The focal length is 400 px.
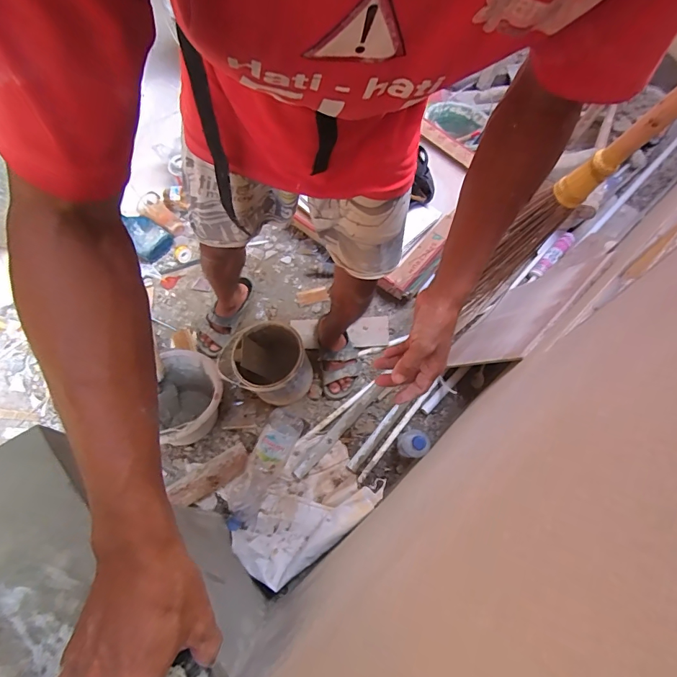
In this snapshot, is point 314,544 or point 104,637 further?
point 314,544

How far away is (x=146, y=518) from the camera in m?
0.268

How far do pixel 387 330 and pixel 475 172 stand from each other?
2.528 feet

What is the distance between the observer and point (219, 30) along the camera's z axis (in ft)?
0.863

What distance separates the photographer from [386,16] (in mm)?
252

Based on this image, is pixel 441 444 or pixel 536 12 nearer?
pixel 536 12

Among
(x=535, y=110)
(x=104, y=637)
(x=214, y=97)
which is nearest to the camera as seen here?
(x=104, y=637)

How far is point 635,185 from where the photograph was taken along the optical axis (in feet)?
4.610

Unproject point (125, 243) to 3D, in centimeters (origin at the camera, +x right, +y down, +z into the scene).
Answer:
(-16.2, -7.3, 30.7)

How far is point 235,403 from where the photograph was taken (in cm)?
110.4

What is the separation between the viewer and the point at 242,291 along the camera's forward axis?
1136 mm

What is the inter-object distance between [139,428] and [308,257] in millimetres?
1095

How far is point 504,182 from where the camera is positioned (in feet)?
1.370

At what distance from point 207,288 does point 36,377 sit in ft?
1.824

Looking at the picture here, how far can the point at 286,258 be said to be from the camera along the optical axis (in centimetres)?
132.6

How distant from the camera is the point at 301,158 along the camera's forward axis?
0.523 metres

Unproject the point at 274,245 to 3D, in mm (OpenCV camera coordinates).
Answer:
(-211, -306, 1333)

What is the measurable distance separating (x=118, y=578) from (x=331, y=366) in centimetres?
88.1

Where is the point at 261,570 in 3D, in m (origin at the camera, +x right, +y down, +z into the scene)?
(-0.170, 0.510, 0.885)

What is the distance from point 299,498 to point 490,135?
0.879 metres

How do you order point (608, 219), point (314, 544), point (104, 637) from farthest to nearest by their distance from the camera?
point (608, 219)
point (314, 544)
point (104, 637)

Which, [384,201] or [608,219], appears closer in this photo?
[384,201]

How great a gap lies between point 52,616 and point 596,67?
618 millimetres
